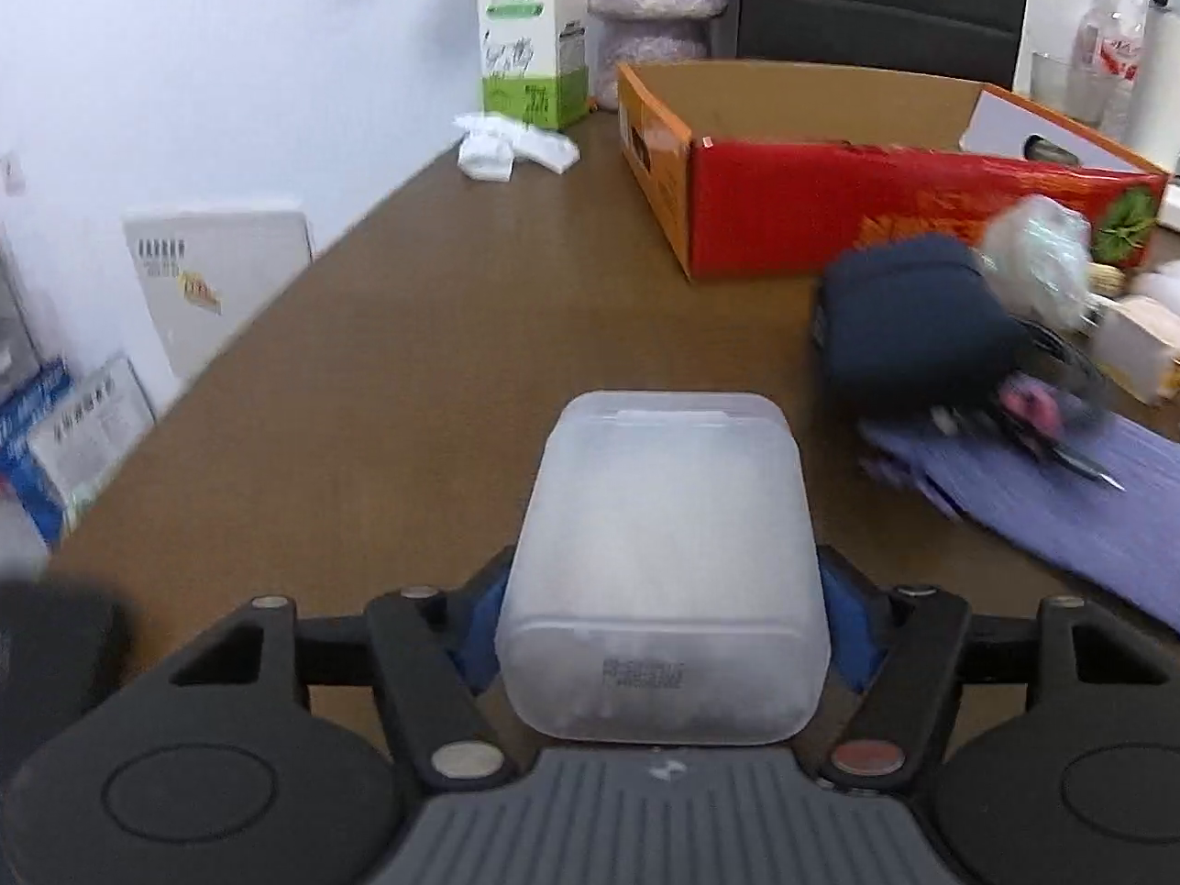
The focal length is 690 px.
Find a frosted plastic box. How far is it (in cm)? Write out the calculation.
Location: (664, 565)
Edges: (512, 565), (818, 571)
Apparent span = sqrt((818 - 512)**2 + (571 - 565)**2) = 306 px
Actual span ~ 5.5 cm
Distance from the camera = focal length * actual span / apparent span = 690 * 5.5 / 306 = 12.4 cm
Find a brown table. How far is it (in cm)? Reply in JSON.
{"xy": [383, 364], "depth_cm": 26.7}
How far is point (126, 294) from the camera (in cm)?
94.6
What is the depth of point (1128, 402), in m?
0.26
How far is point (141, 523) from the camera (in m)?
0.19
